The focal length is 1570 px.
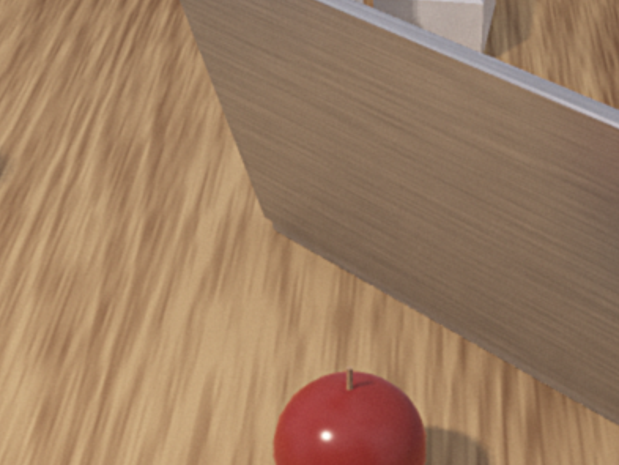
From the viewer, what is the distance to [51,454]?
27.55 inches

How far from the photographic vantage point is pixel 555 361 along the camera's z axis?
28.10 inches

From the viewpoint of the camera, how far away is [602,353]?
675 millimetres

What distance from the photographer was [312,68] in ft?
2.337

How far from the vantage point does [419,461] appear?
2.089 feet

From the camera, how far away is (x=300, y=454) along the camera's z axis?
2.058ft

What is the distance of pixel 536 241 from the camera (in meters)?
0.658

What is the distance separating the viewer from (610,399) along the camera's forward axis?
0.696 meters
